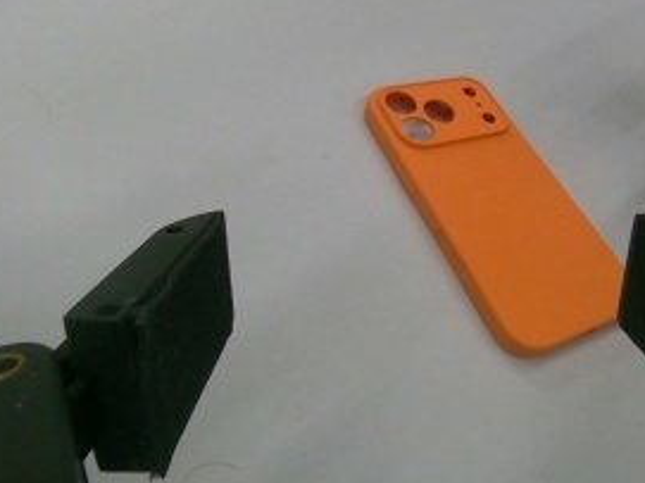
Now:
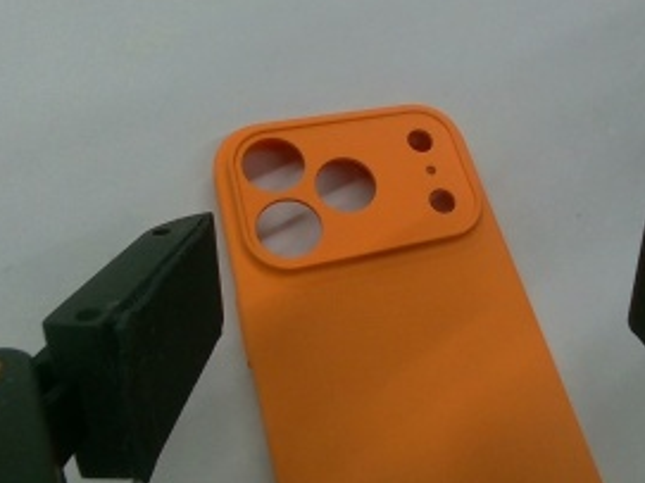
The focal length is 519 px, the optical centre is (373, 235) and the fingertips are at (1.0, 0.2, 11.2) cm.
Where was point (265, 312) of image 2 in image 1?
[418, 165]
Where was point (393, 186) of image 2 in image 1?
[463, 112]
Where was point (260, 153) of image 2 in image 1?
[393, 98]
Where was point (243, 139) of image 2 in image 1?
[382, 91]
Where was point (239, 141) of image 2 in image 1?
[380, 92]
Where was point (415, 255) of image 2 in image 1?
[482, 141]
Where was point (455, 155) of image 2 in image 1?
[488, 98]
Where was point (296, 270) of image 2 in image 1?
[426, 146]
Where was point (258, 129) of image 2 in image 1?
[388, 87]
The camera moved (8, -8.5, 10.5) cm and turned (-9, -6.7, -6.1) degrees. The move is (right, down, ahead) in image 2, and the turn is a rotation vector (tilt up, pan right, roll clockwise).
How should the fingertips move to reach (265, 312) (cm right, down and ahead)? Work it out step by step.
In image 1: (418, 165)
Lens distortion: small
Without the rotation = (418, 165) rotated by (9, 6.7, 6.1) degrees = (495, 86)
Disparity in x = 495 - 265 = 230 px
Pixels from centre = 495 - 373 = 122 px
Depth = (focal length · move right - pixels from centre · move ahead) / disparity = (519 · 8 - 122 · 10.5) / 230 = (4152 - 1281) / 230 = 2871 / 230 = 12.5 cm
Right of the camera = (x - centre x) · depth / focal length = (265 - 373) · 12.5 / 519 = -2.6 cm
Down from the camera = (y - centre y) · depth / focal length = (312 - 235) · 12.5 / 519 = 1.9 cm
From the fingertips = (right, down, depth) - fingertips = (-2.6, 1.9, 12.5) - (1.0, 0.2, 11.2) = (-3.6, 1.7, 1.3) cm
Would the fingertips close on that exact spot? no
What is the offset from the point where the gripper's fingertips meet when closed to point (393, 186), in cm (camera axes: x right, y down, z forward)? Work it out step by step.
In image 1: (463, 112)
Lens distortion: small
Without the rotation = (463, 112) rotated by (9, 6.7, 6.1) degrees = (552, 31)
Disparity in x = 552 - 393 = 159 px
Pixels from centre = 552 - 373 = 179 px
Depth = (focal length · move right - pixels from centre · move ahead) / disparity = (519 · 8 - 179 · 10.5) / 159 = (4152 - 1879.5) / 159 = 2272.5 / 159 = 14.3 cm
Right of the camera = (x - centre x) · depth / focal length = (393 - 373) · 14.3 / 519 = 0.6 cm
Down from the camera = (y - centre y) · depth / focal length = (186 - 235) · 14.3 / 519 = -1.4 cm
From the fingertips = (right, down, depth) - fingertips = (0.6, -1.4, 14.3) - (1.0, 0.2, 11.2) = (-0.4, -1.6, 3.1) cm
Would the fingertips close on that exact spot? no
